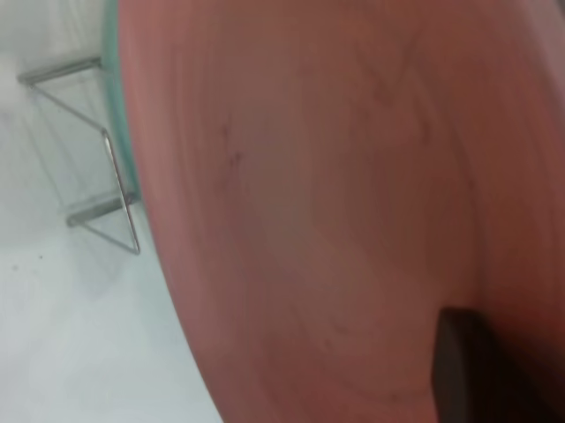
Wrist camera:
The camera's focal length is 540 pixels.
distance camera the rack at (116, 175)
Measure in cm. 33.5 cm.
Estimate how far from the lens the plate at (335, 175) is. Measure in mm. 174 mm from the camera.
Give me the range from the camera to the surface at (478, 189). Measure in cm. 12.4 cm from the camera.
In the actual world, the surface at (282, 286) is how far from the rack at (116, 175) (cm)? roughly 16.5 cm
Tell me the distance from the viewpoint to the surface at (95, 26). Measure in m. It's 0.308 m away.
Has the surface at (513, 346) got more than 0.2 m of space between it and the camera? nope
